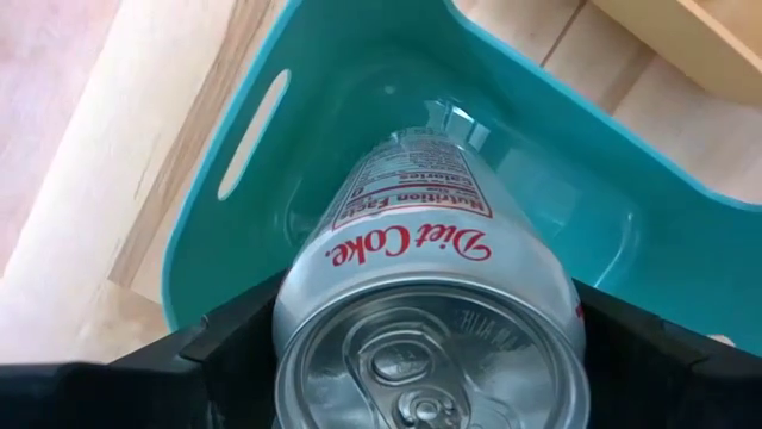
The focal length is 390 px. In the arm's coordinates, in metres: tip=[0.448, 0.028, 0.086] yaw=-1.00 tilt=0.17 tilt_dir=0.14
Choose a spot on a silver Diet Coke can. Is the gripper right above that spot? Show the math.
Silver Diet Coke can: at (430, 329)
Going straight down, the gripper lands at: (419, 286)
Offset right in the picture ≈ -0.005 m (measured in the arm's xy plane; from this camera angle, the point appears right of the landing spot)
Offset up in the picture ≈ 0.008 m (measured in the arm's xy plane; from this camera angle, the point appears below the landing spot)
Picture right, in the arm's axes = (cos(yaw), sin(yaw)) = (cos(-1.00), sin(-1.00)) = (0.540, -0.841)
Picture up, in the arm's axes = (-sin(yaw), cos(yaw)) = (0.841, 0.540)
Move = offset right × picture right + offset up × picture up = -0.005 × (0.540, -0.841) + 0.008 × (0.841, 0.540) = (0.004, 0.009) m
Goal = tip + move = (0.448, 0.028) + (0.004, 0.009) = (0.452, 0.037) m
Length of the move = √(0.004² + 0.009²) = 0.010 m
Lined up (within 0.02 m)? 0.010 < 0.02, so yes
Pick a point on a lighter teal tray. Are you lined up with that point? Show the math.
Lighter teal tray: at (393, 64)
Going straight down, the gripper lands at: (419, 286)
Offset right in the picture ≈ 0.000 m
Offset up in the picture ≈ 0.074 m
Picture right, in the arm's axes = (cos(yaw), sin(yaw)) = (cos(-1.00), sin(-1.00)) = (0.540, -0.841)
Picture up, in the arm's axes = (-sin(yaw), cos(yaw)) = (0.841, 0.540)
Move = offset right × picture right + offset up × picture up = 0.000 × (0.540, -0.841) + 0.074 × (0.841, 0.540) = (0.062, 0.040) m
Goal = tip + move = (0.448, 0.028) + (0.062, 0.040) = (0.510, 0.068) m
Length of the move = √(0.062² + 0.040²) = 0.074 m
Lined up (within 0.02 m)? 0.074 ≥ 0.02, so no
